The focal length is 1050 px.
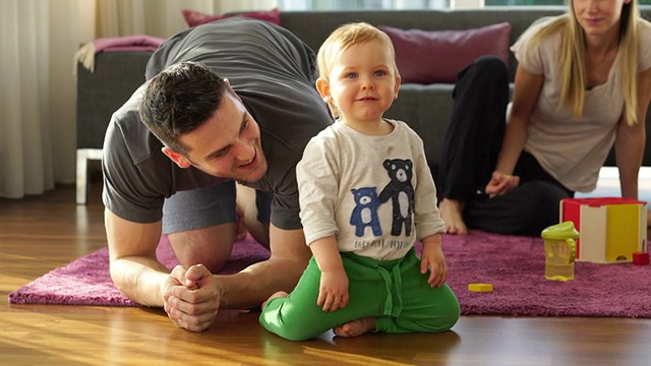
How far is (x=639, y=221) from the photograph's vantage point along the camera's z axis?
8.40ft

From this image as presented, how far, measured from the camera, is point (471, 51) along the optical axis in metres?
4.05

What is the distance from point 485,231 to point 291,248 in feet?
3.45

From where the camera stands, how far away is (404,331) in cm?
191

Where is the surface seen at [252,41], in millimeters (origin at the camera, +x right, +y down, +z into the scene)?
(-168, -329, 2436)

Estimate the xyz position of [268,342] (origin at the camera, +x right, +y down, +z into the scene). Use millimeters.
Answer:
(-102, 282, 1863)

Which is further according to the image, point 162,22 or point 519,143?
point 162,22

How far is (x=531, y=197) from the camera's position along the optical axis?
2.88 metres

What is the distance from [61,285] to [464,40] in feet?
7.40

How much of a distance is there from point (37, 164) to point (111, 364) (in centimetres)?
242

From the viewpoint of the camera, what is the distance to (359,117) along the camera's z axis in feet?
6.09

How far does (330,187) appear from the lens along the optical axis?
1.84m

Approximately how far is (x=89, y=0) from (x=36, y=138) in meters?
0.72

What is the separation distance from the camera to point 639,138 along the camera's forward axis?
2.92 m

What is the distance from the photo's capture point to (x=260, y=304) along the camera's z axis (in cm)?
206

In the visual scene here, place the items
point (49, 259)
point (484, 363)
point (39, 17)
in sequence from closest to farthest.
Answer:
point (484, 363) → point (49, 259) → point (39, 17)

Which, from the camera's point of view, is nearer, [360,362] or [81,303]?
[360,362]

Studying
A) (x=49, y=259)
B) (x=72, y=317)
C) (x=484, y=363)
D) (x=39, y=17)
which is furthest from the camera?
(x=39, y=17)

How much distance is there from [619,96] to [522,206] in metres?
0.40

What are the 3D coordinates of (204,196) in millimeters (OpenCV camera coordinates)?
(-277, 32, 2414)

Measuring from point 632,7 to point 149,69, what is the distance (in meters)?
1.28

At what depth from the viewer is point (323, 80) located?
6.32 feet
